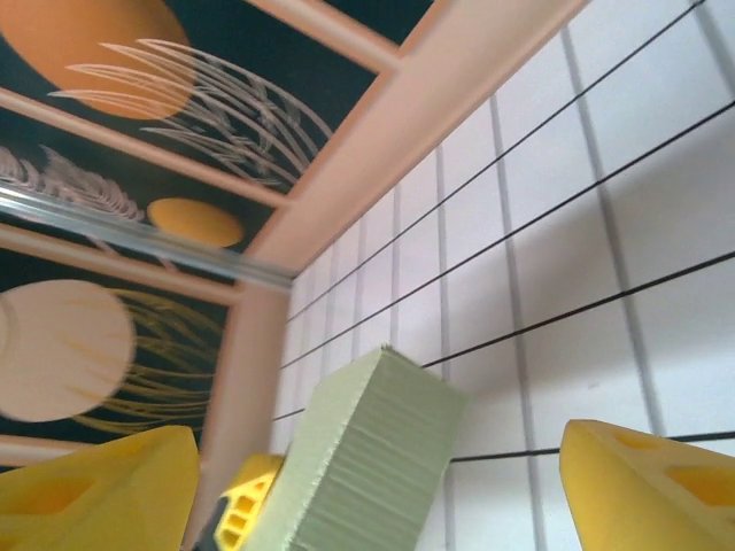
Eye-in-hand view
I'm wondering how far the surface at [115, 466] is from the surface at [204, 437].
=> About 34.1 in apart.
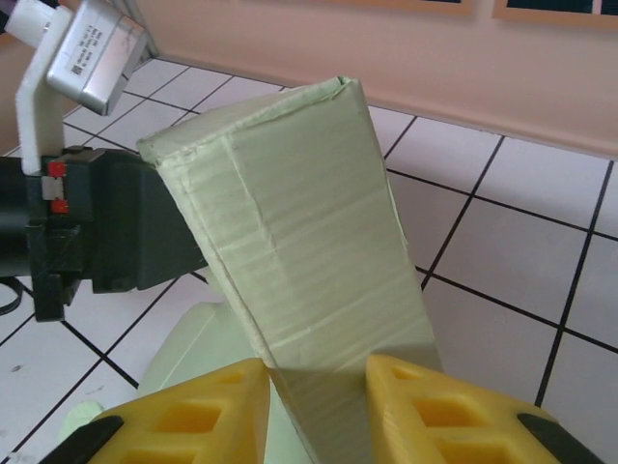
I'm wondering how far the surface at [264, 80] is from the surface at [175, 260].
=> About 17.8 in apart.
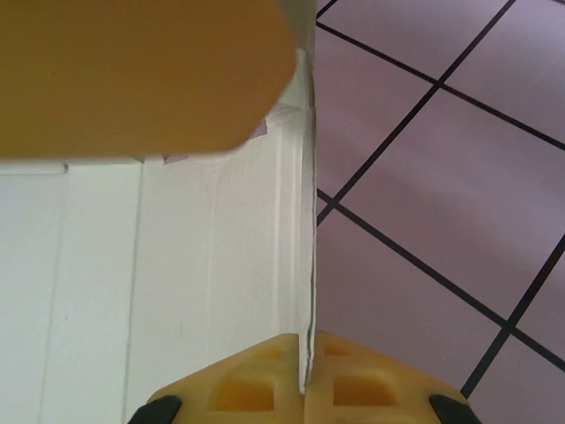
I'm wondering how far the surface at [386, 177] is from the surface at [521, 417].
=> About 4.8 in apart.
